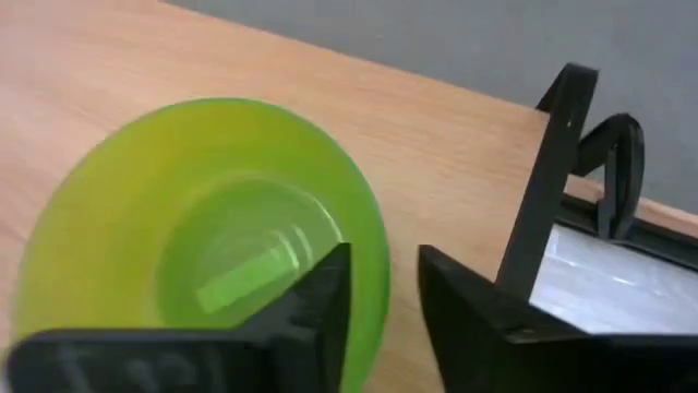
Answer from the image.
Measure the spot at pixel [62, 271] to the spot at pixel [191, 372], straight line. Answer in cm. 13.1 cm.
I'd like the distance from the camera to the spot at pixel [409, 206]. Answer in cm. 16.4 cm.
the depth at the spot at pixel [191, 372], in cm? 3.5 cm.
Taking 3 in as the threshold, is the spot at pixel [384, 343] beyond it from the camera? Yes.
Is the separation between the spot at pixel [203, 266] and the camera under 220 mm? Yes.
